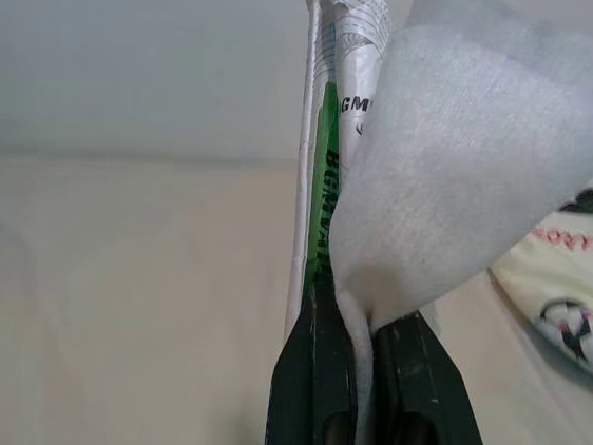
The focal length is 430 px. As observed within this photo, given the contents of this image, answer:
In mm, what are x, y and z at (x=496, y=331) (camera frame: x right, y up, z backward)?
(244, -133, -515)

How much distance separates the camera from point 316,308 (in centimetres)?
7.4

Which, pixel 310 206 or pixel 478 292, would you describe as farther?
pixel 478 292

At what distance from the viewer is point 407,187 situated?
2.69 inches

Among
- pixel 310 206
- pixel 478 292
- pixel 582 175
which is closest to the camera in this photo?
pixel 582 175

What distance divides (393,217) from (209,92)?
0.805 metres

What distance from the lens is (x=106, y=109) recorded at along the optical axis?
2.772 feet

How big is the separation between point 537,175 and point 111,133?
91.4 centimetres

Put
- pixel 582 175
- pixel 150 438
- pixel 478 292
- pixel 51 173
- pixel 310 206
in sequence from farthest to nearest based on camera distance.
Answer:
pixel 51 173 → pixel 478 292 → pixel 150 438 → pixel 310 206 → pixel 582 175

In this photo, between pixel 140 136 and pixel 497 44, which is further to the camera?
pixel 140 136

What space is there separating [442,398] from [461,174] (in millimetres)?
34

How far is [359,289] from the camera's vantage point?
7.1cm

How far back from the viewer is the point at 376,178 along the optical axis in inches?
2.79

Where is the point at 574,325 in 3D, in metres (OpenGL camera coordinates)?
(0.300, -0.111, -0.454)

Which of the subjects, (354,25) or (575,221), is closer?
(354,25)

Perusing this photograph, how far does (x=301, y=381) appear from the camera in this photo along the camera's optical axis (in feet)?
0.219

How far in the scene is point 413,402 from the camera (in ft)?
0.209

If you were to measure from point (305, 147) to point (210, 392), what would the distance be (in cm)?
38.0

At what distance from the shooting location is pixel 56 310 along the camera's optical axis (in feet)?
1.704

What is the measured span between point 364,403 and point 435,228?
0.103 feet

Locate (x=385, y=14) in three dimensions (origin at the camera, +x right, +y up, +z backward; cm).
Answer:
(2.7, 6.2, -12.7)

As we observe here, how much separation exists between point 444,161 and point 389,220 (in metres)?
0.013

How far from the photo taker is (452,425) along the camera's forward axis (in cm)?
6.1
